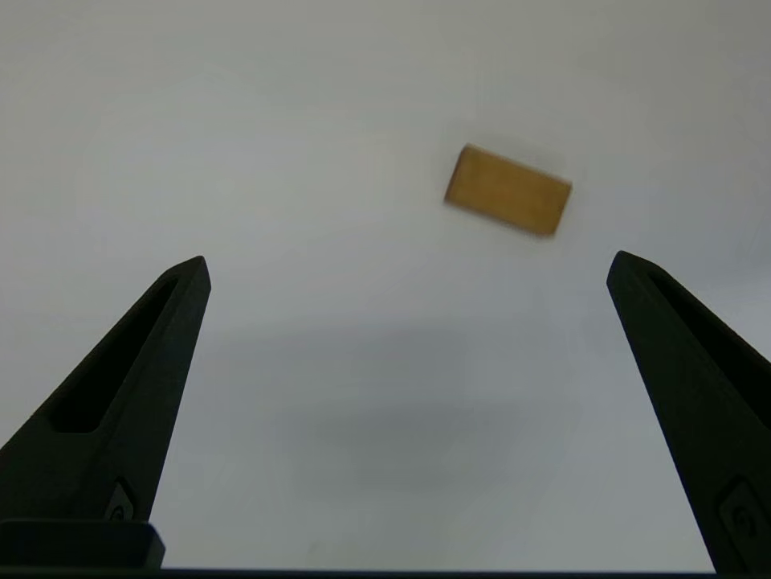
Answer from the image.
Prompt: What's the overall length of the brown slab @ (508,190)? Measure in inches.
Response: 2.7 inches

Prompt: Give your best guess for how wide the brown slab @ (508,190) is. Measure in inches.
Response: 1.4 inches

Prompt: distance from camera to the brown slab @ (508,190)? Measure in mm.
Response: 302 millimetres

